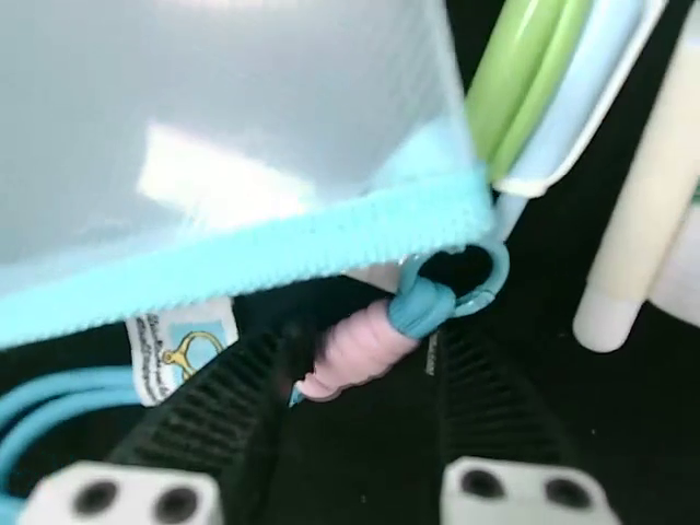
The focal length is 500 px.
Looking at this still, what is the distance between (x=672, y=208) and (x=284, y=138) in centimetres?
8.0

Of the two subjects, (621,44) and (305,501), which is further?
(305,501)

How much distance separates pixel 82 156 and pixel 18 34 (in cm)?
2.9

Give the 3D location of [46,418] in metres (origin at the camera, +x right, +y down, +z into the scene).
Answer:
(-0.089, 0.049, 0.149)

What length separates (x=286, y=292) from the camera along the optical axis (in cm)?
12.8

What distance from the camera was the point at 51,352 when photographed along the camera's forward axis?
0.472ft

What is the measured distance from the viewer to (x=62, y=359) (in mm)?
144

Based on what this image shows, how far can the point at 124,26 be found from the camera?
108 millimetres

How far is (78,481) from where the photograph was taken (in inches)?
2.95

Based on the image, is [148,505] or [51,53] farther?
[51,53]

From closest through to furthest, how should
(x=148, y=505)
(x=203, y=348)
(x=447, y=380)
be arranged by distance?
(x=148, y=505) → (x=447, y=380) → (x=203, y=348)

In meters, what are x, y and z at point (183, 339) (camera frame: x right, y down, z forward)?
(-0.043, 0.023, 0.134)

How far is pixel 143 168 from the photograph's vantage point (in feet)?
0.389

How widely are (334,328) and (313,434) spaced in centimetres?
3.7

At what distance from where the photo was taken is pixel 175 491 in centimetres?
7.6

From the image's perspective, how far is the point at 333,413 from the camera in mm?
139

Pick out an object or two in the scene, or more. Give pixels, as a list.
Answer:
- blue ring (470, 275)

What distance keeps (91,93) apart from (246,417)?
8.1cm
